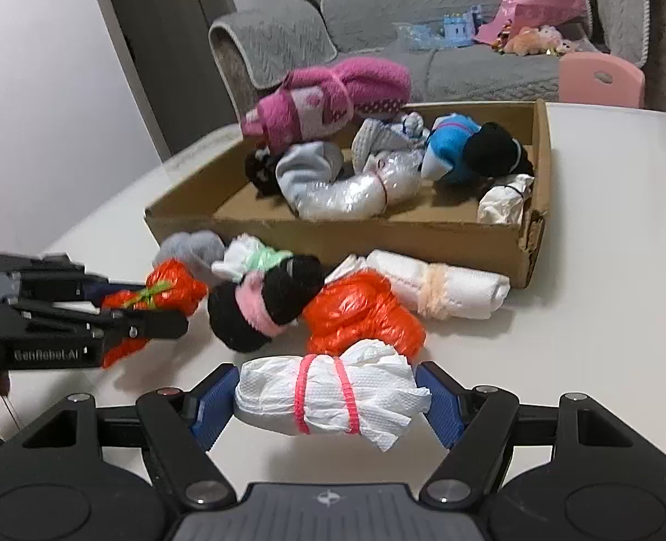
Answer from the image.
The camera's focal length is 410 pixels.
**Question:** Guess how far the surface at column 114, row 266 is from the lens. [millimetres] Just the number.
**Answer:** 400

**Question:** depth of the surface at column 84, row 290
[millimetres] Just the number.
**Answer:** 248

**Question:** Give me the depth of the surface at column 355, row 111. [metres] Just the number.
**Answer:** 0.359

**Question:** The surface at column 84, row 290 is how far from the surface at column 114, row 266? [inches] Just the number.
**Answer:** 6.5

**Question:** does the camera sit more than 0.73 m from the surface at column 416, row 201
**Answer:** no

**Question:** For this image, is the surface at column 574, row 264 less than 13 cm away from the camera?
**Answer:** no

